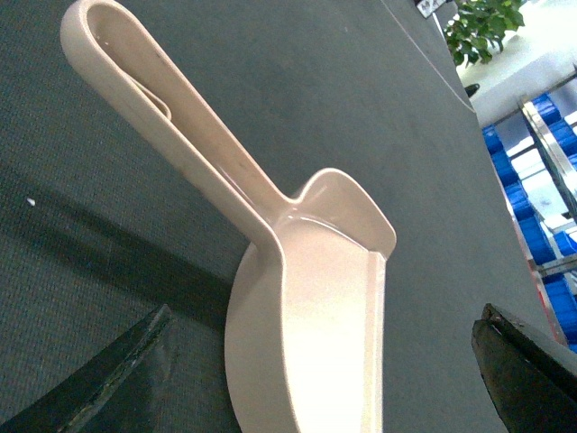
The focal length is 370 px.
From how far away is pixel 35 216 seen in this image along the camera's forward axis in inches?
6.94

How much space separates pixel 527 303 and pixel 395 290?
0.500 m

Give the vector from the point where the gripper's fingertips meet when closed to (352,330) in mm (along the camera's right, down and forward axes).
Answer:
(35, 66, 197)

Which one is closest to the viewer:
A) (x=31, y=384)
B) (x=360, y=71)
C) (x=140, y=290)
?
(x=31, y=384)

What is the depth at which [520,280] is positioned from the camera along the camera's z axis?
0.765 metres

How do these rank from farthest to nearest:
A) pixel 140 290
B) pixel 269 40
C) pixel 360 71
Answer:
pixel 360 71, pixel 269 40, pixel 140 290

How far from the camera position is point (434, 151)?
74.4 cm

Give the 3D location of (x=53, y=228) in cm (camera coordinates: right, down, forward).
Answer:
(-12.4, 0.3, 18.0)

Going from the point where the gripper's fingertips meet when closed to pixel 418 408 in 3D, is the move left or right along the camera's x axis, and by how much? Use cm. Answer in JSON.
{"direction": "right", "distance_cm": 9.9}

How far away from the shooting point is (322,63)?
52.8cm

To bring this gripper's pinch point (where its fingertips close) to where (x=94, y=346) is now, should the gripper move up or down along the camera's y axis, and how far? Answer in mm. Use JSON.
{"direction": "down", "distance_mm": 36}

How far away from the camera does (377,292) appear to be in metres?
0.341

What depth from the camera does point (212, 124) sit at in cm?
17.7

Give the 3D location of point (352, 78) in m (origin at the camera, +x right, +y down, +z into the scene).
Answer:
(0.090, -0.242, 0.595)

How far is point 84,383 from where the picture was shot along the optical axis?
68mm

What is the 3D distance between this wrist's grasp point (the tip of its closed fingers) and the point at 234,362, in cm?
10.7

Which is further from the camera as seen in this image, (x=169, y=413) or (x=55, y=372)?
(x=169, y=413)

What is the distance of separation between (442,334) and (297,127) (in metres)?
0.289

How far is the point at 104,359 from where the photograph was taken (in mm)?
74

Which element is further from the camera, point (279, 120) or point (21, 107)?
point (279, 120)

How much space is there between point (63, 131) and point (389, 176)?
0.413 m

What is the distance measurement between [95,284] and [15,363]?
4.5 cm

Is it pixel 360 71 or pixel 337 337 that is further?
pixel 360 71

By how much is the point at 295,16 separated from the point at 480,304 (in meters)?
0.517

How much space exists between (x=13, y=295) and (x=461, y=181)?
2.634 feet

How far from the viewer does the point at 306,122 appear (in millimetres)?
414

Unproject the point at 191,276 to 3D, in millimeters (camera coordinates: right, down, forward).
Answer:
(-66, 33, 221)
